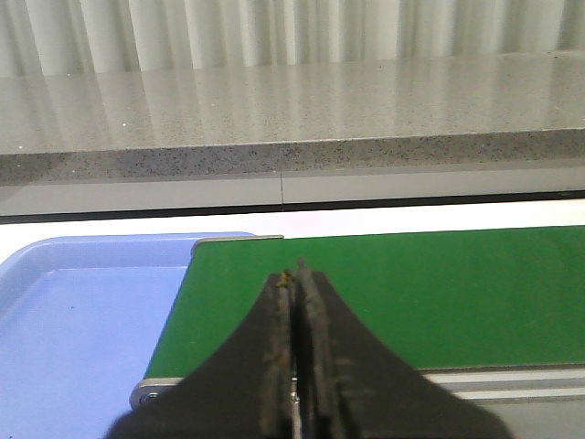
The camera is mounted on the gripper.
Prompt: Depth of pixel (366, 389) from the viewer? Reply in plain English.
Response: It's roughly 6.6 centimeters from the lens.

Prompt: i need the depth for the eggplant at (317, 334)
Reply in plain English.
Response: I don't see an eggplant.

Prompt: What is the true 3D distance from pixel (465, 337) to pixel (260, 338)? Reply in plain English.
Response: Around 22.1 centimeters, point to point.

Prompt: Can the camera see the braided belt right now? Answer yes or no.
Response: No

